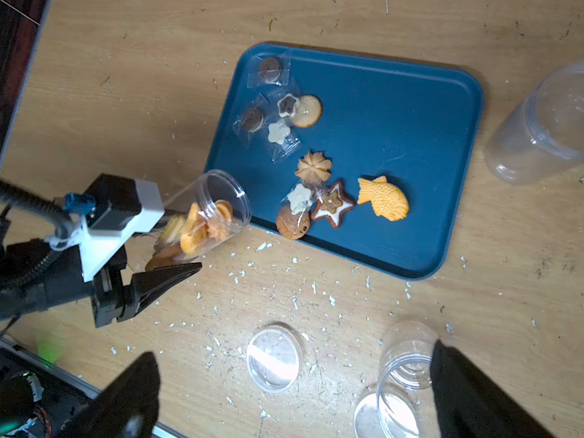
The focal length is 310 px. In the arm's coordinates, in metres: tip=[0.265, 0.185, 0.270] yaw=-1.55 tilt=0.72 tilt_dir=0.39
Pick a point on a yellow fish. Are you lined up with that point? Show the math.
Yellow fish: at (389, 200)
Where the gripper would land, going straight down: (364, 289)
Offset right in the image ≈ 0.031 m
Offset up in the image ≈ 0.087 m
Image right, in the arm's axes = (cos(yaw), sin(yaw)) = (cos(-1.55), sin(-1.55)) = (0.021, -1.000)
Image up, in the arm's axes = (-sin(yaw), cos(yaw)) = (1.000, 0.021)
Move = offset right * image right + offset up * image up = 0.031 * (0.021, -1.000) + 0.087 * (1.000, 0.021) = (0.088, -0.029) m
Target = tip + move = (0.265, 0.185) + (0.088, -0.029) = (0.353, 0.156) m
Length of the move = sqrt(0.088^2 + (-0.029)^2) = 0.093 m
Lined up (within 0.02 m)? 0.093 >= 0.02, so no
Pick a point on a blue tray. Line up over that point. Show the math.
Blue tray: at (398, 124)
Where the gripper would land, going straight down: (364, 289)
Offset right in the image ≈ 0.046 m
Offset up in the image ≈ 0.172 m
Image right, in the arm's axes = (cos(yaw), sin(yaw)) = (cos(-1.55), sin(-1.55)) = (0.021, -1.000)
Image up, in the arm's axes = (-sin(yaw), cos(yaw)) = (1.000, 0.021)
Move = offset right * image right + offset up * image up = 0.046 * (0.021, -1.000) + 0.172 * (1.000, 0.021) = (0.173, -0.042) m
Target = tip + move = (0.265, 0.185) + (0.173, -0.042) = (0.438, 0.143) m
Length of the move = sqrt(0.173^2 + (-0.042)^2) = 0.178 m
Lined up to begin with (within 0.02 m)? 0.178 >= 0.02, so no
